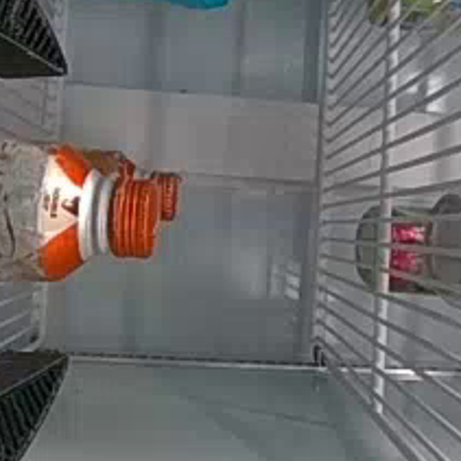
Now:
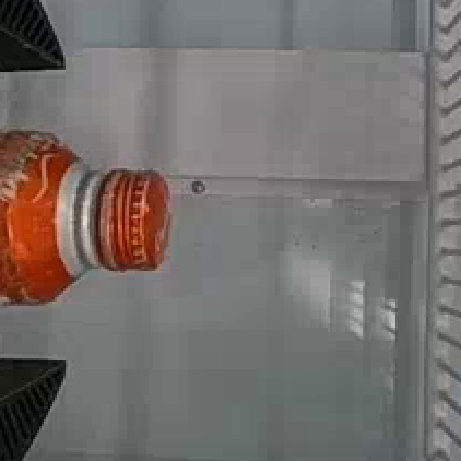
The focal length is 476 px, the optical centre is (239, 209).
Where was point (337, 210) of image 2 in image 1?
[261, 197]
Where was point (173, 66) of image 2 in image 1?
[165, 103]
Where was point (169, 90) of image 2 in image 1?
[162, 119]
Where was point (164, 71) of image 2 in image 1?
[159, 106]
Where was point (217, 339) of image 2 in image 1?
[188, 275]
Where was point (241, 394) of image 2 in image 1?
[202, 309]
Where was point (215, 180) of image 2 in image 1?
[189, 176]
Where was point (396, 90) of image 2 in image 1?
[300, 126]
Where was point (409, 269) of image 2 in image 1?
[305, 234]
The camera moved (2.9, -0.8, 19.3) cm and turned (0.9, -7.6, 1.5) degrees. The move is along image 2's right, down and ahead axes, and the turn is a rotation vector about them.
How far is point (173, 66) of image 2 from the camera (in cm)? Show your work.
Same point in image 1: (165, 103)
Lens distortion: small
Corrected for the turn = (165, 103) rotated by (-0.9, 7.6, -1.5) degrees = (226, 113)
Parallax in x = 226 − 173 = 53 px
Pixels from centre = 226 − 239 = -13 px
Depth = (focal length × move right − pixels from centre × move ahead) ÷ parallax = (476 × 2.9 − (-13) × 19.3) ÷ 53 = (1380.4 − (-250.9)) ÷ 53 = 1631.3 ÷ 53 = 30.8 cm
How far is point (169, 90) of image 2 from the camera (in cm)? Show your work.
Same point in image 1: (162, 119)
Lens distortion: small
Corrected for the turn = (162, 119) rotated by (-0.9, 7.6, -1.5) degrees = (224, 129)
Parallax in x = 224 − 169 = 55 px
Pixels from centre = 224 − 239 = -15 px
Depth = (focal length × move right − pixels from centre × move ahead) ÷ parallax = (476 × 2.9 − (-15) × 19.3) ÷ 55 = (1380.4 − (-289.5)) ÷ 55 = 1669.9 ÷ 55 = 30.4 cm
